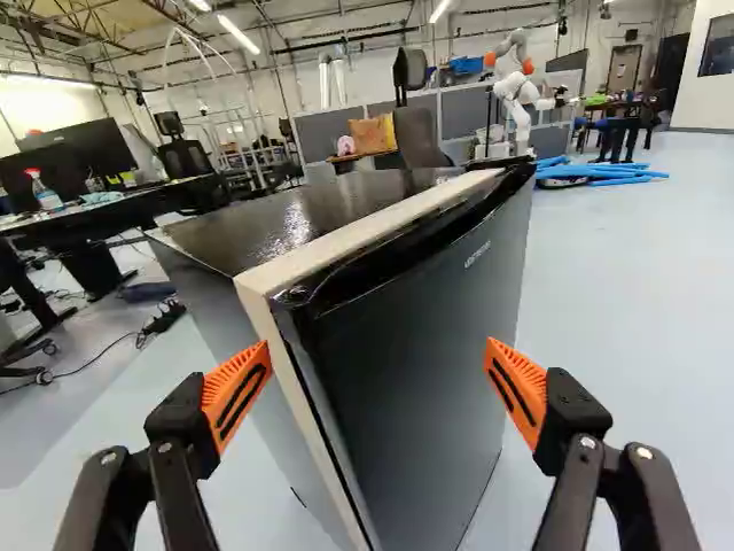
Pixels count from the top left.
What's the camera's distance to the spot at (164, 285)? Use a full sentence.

The spot at (164, 285) appears at a camera distance of 238 cm.

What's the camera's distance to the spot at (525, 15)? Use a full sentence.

The spot at (525, 15) appears at a camera distance of 567 cm.

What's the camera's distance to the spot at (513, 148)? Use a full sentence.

The spot at (513, 148) appears at a camera distance of 290 cm.

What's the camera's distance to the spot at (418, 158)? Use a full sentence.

The spot at (418, 158) appears at a camera distance of 152 cm.

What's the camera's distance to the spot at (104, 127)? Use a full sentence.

The spot at (104, 127) appears at a camera distance of 178 cm.

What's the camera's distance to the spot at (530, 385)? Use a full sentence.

The spot at (530, 385) appears at a camera distance of 13 cm.

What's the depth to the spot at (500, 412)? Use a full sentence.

The scene depth at the spot at (500, 412) is 68 cm.

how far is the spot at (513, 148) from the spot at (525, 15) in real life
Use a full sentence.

The vector from the spot at (525, 15) to the spot at (513, 148) has a length of 542 cm.

